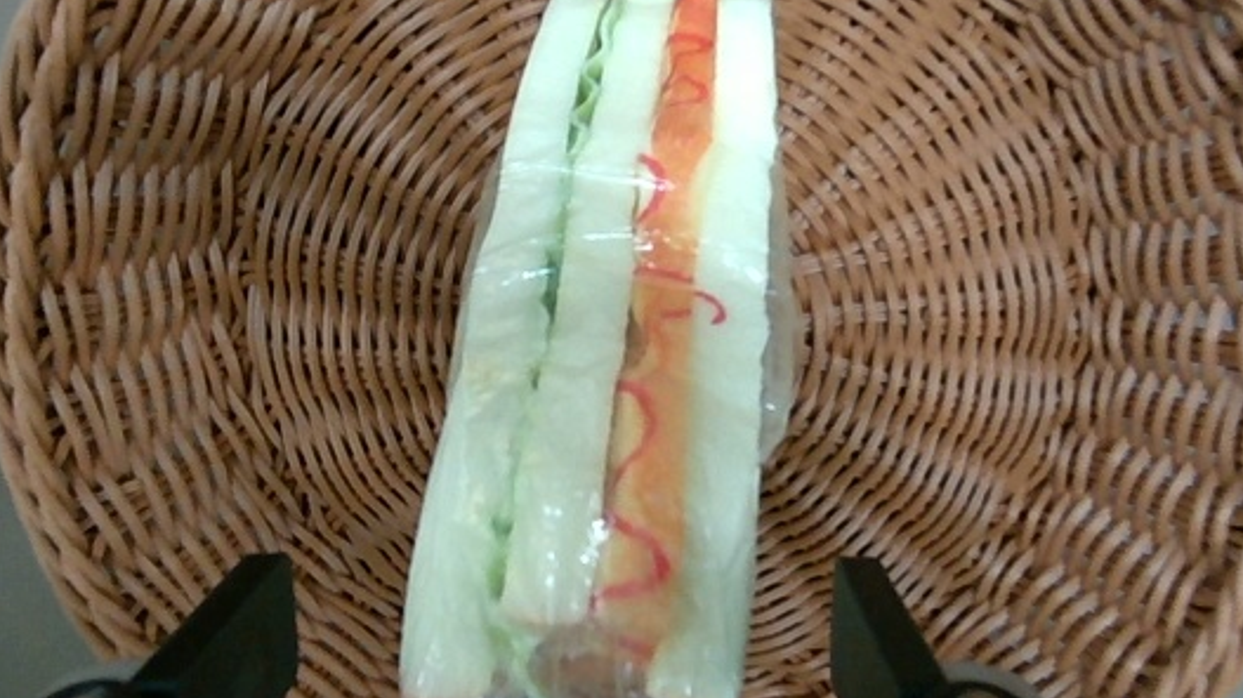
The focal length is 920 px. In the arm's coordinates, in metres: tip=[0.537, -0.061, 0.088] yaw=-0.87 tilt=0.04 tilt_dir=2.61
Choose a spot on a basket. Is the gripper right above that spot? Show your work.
Basket: at (1081, 170)
Going straight down, the gripper lands at: (570, 571)
Offset right in the picture ≈ 0.119 m
Offset up in the picture ≈ 0.065 m
Picture right, in the arm's axes = (cos(yaw), sin(yaw)) = (cos(-0.87), sin(-0.87)) = (0.645, -0.764)
Picture up, in the arm's axes = (-sin(yaw), cos(yaw)) = (0.764, 0.645)
Move = offset right × picture right + offset up × picture up = 0.119 × (0.645, -0.764) + 0.065 × (0.764, 0.645) = (0.126, -0.049) m
Goal = tip + move = (0.537, -0.061) + (0.126, -0.049) = (0.663, -0.110) m
Distance to move = √(0.126² + (-0.049)²) = 0.135 m
Lined up (within 0.02 m)? 0.135 ≥ 0.02, so no
